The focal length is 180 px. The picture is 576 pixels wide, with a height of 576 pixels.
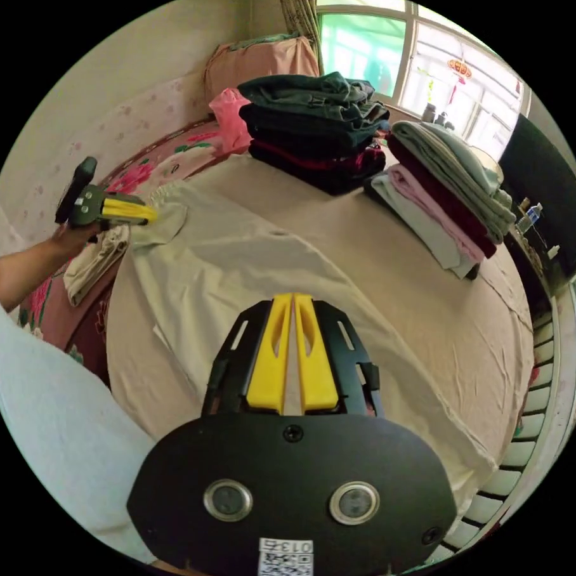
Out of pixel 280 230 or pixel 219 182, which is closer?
pixel 280 230

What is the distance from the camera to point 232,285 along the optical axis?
279 mm

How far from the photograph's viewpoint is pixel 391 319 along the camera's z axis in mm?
267

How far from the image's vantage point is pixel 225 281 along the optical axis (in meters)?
0.281

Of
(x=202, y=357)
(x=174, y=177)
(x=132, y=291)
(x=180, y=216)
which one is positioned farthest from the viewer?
(x=174, y=177)

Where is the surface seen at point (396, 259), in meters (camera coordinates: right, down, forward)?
(0.221, -0.061, 0.322)

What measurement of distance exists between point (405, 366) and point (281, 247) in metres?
0.265

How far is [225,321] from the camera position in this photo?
25.1 cm

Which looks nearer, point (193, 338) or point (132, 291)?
point (193, 338)

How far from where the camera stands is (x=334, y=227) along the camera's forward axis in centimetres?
35.6

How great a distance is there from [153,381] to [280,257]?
0.986 ft

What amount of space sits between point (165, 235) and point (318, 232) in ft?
1.097

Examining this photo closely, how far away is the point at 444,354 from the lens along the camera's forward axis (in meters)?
0.234

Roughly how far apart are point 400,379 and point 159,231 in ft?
1.793

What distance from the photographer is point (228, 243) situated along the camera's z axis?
311 millimetres

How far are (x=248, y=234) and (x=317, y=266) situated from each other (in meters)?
0.139

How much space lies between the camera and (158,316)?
0.820 ft

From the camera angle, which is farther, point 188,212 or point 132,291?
point 188,212

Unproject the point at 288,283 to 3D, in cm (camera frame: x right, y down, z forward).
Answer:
(0.1, -0.8, 27.1)

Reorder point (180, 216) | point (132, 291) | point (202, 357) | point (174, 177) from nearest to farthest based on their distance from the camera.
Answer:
point (202, 357) < point (132, 291) < point (180, 216) < point (174, 177)

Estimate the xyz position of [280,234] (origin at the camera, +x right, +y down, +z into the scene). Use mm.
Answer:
(-14, -90, 292)

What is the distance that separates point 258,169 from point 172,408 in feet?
2.001

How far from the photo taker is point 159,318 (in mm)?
249
